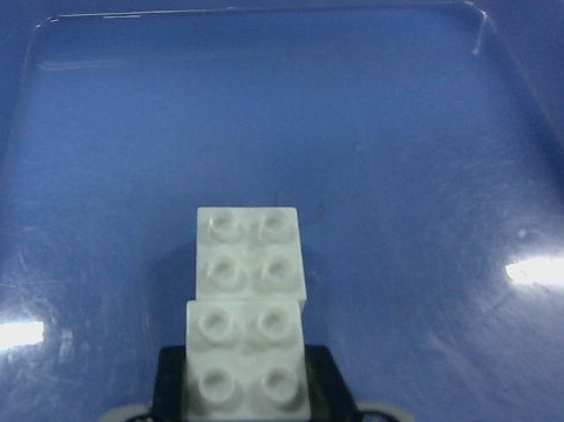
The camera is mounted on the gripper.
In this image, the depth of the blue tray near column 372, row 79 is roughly 239 mm.
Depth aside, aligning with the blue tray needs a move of 62 mm right and 94 mm up.
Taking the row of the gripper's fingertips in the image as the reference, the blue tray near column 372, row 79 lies above it.
